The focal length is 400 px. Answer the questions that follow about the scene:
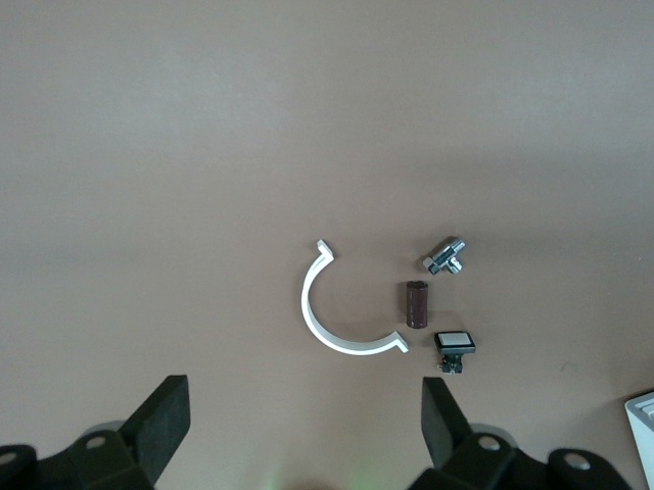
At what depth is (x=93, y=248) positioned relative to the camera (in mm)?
551

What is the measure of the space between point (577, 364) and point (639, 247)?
0.626 feet

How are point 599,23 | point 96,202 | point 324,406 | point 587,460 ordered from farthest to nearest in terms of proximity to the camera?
point 324,406
point 96,202
point 599,23
point 587,460

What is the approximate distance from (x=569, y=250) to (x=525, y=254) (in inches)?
2.36

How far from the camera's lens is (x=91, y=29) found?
469 millimetres

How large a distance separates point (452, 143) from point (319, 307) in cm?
28.5

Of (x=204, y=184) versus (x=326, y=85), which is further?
(x=204, y=184)

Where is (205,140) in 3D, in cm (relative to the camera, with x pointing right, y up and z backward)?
(-15.9, 13.9, -50.5)

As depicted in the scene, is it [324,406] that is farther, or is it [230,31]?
[324,406]

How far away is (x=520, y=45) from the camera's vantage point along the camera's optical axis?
0.465m

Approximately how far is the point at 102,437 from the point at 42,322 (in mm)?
612

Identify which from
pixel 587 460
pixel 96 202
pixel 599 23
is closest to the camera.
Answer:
pixel 587 460

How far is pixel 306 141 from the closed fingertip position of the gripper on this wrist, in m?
0.394

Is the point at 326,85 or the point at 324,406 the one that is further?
the point at 324,406

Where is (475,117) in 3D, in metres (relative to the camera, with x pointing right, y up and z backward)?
(0.181, 0.164, -0.490)

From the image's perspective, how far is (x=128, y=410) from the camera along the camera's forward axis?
2.070ft

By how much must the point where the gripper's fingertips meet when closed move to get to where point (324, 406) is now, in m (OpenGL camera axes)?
(0.001, -0.185, -0.455)

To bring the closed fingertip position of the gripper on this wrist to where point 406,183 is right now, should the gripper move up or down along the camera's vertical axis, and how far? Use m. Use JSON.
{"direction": "up", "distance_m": 0.148}

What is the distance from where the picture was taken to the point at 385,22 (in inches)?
18.16

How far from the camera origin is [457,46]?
1.532 feet

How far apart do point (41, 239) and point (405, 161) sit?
51.1cm

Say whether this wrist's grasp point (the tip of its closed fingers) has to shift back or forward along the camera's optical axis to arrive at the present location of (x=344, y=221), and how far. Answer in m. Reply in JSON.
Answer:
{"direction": "forward", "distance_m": 0.368}

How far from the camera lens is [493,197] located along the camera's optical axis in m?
0.519

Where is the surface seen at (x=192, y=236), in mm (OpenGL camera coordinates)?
(-189, 18, -543)

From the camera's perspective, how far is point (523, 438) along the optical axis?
2.062 ft

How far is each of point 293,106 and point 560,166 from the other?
1.144 ft

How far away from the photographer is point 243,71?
1.574ft
